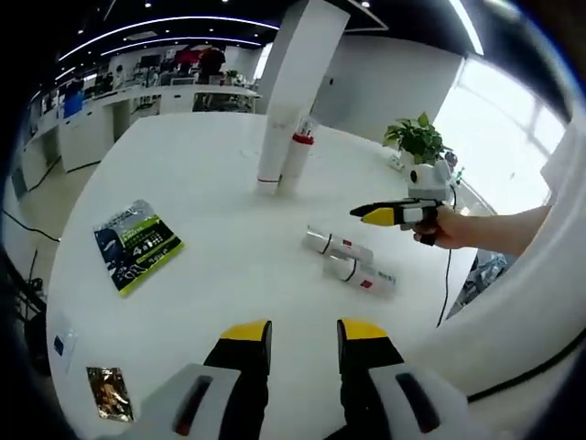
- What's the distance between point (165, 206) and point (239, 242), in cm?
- 15.5 centimetres.
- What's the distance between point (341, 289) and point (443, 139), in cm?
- 255.5 centimetres.
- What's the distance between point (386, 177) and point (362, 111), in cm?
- 247.2 centimetres.
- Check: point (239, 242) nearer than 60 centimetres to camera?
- Yes.
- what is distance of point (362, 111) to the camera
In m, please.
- 2.494 metres.
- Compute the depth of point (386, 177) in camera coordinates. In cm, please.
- 75.2 centimetres.
